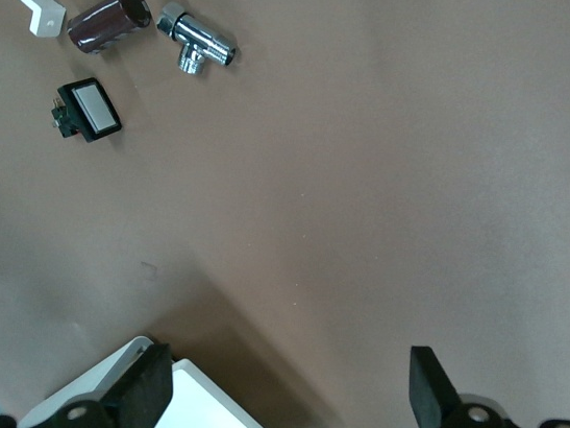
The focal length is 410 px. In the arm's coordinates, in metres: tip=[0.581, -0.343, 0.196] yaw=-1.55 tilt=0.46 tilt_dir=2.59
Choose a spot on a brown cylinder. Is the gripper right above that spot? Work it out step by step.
Brown cylinder: at (121, 15)
Where the gripper would land: (365, 182)
Error right in the image ≈ -0.182 m
Error up in the image ≈ 0.130 m
Image right, in the arm's axes = (cos(yaw), sin(yaw)) = (cos(-1.55), sin(-1.55)) = (0.021, -1.000)
Image up, in the arm's axes = (-sin(yaw), cos(yaw)) = (1.000, 0.021)
Move = error right × image right + error up × image up = -0.182 × (0.021, -1.000) + 0.130 × (1.000, 0.021) = (0.126, 0.185) m
Target = tip + move = (0.581, -0.343) + (0.126, 0.185) = (0.707, -0.158) m
Distance to move = √(0.126² + 0.185²) = 0.224 m
Lined up (within 0.02 m)? 0.224 ≥ 0.02, so no
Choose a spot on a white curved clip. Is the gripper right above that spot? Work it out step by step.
White curved clip: at (47, 12)
Where the gripper would land: (365, 182)
Error right in the image ≈ -0.261 m
Error up in the image ≈ 0.133 m
Image right, in the arm's axes = (cos(yaw), sin(yaw)) = (cos(-1.55), sin(-1.55)) = (0.021, -1.000)
Image up, in the arm's axes = (-sin(yaw), cos(yaw)) = (1.000, 0.021)
Move = error right × image right + error up × image up = -0.261 × (0.021, -1.000) + 0.133 × (1.000, 0.021) = (0.128, 0.264) m
Target = tip + move = (0.581, -0.343) + (0.128, 0.264) = (0.709, -0.079) m
Distance to move = √(0.128² + 0.264²) = 0.293 m
Lined up (within 0.02 m)? 0.293 ≥ 0.02, so no
